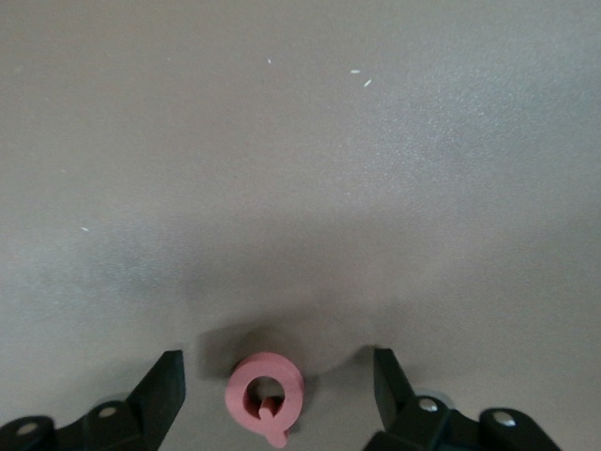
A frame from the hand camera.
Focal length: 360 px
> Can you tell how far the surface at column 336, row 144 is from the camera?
150 millimetres
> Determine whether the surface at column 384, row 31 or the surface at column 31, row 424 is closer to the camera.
the surface at column 31, row 424
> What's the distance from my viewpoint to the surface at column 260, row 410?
153 millimetres
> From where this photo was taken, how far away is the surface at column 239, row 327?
158 millimetres
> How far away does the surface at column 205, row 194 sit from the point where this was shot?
156 millimetres
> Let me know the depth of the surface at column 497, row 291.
149 millimetres
